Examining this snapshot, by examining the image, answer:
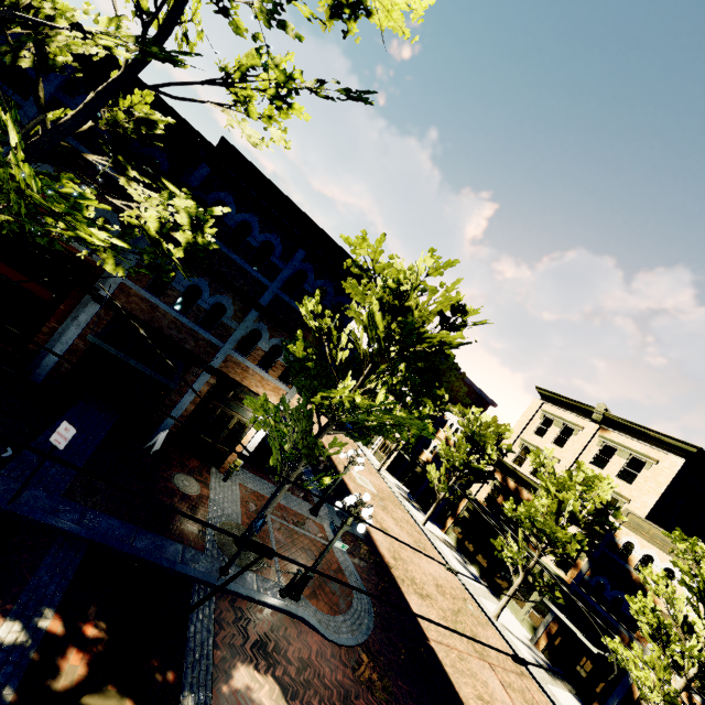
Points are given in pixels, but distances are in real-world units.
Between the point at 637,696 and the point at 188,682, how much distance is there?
71.6 feet

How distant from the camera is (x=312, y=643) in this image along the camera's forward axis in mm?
9469

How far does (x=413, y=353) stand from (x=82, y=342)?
10592mm

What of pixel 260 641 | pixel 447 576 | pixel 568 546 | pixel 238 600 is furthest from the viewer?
pixel 447 576

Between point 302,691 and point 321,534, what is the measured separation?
6.94 metres

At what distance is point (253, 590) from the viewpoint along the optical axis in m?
9.50

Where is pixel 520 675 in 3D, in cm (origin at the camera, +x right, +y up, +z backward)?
(776, -1493, -1628)

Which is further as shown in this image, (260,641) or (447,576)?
(447,576)

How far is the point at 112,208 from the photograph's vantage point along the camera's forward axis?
11.3 metres

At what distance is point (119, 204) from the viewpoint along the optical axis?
7.72 meters

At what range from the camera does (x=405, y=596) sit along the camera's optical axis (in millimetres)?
15508

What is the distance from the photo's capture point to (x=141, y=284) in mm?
11633

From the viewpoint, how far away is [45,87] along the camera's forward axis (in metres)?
10.1

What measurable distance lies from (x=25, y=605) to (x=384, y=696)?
29.4ft

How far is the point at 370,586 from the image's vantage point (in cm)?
1422

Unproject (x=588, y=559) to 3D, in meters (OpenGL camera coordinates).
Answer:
(14.02, -12.26, -20.92)

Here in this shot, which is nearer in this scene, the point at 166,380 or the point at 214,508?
the point at 166,380

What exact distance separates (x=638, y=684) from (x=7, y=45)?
90.8 feet

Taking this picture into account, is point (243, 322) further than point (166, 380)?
Yes

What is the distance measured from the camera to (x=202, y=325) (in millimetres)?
12672

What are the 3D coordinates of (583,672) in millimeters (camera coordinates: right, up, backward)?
(12756, -17688, -19484)

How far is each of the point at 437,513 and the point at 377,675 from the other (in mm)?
22324

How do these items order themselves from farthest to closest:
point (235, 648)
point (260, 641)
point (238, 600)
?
point (238, 600)
point (260, 641)
point (235, 648)
